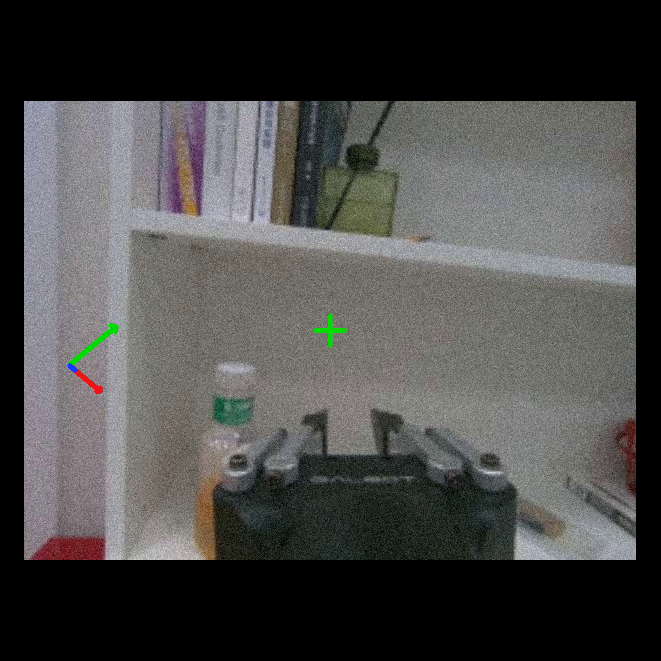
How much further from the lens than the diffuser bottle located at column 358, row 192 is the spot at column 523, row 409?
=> Around 7.9 inches deeper.
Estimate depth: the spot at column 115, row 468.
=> Around 14.3 inches.
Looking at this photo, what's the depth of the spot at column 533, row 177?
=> It's roughly 23.2 inches from the lens.
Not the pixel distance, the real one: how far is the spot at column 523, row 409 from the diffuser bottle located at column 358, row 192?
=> Estimated: 18.4 inches.
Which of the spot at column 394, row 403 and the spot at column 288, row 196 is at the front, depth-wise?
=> The nearer one is the spot at column 288, row 196.
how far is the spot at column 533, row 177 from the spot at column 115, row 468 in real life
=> 27.1 inches
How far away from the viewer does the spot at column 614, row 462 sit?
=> I'd estimate 26.6 inches.
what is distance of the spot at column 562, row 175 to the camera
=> Approximately 23.3 inches.
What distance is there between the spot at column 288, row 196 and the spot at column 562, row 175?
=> Around 18.6 inches, point to point.
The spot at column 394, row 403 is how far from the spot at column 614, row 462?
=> My estimate is 16.7 inches.
